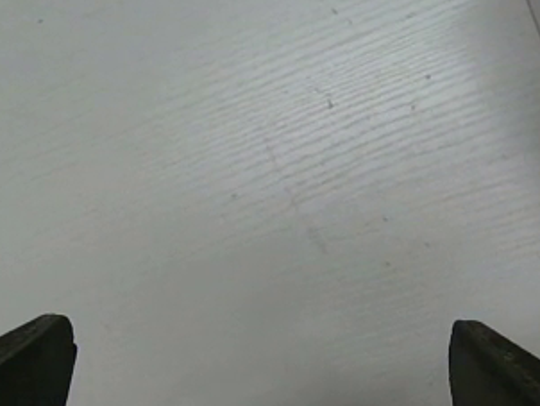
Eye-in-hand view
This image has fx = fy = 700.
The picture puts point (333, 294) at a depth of 0.307 meters.
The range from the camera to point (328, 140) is 0.310 meters.
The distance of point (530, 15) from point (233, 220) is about 0.154 meters.
